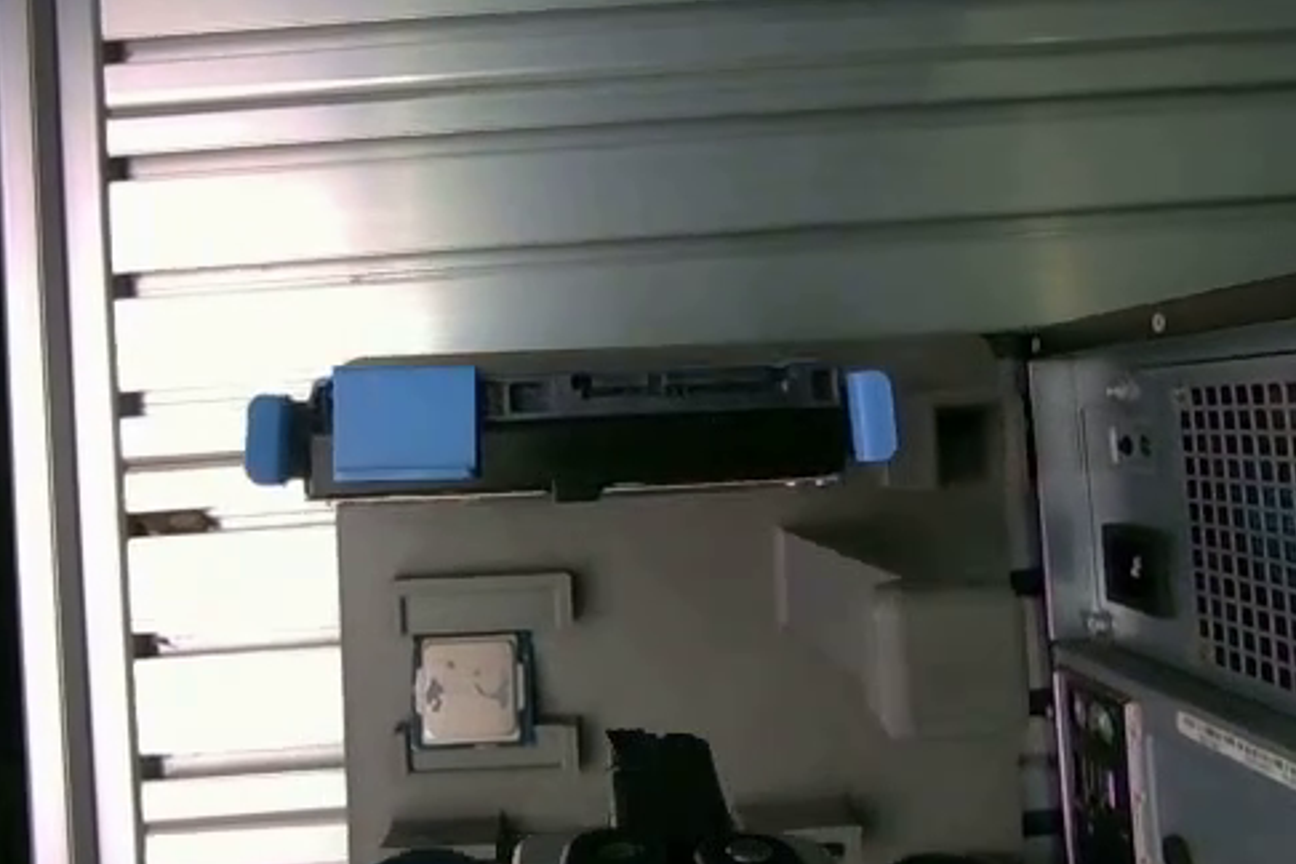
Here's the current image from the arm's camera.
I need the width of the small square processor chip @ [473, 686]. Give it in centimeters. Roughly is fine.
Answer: 4
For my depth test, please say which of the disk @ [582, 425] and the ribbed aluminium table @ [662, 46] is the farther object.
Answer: ribbed aluminium table
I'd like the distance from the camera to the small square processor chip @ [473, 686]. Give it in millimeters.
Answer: 331
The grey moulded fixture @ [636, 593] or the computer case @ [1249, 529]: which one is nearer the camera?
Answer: computer case
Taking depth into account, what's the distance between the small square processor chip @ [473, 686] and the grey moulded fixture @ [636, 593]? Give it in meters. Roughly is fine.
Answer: 0.06
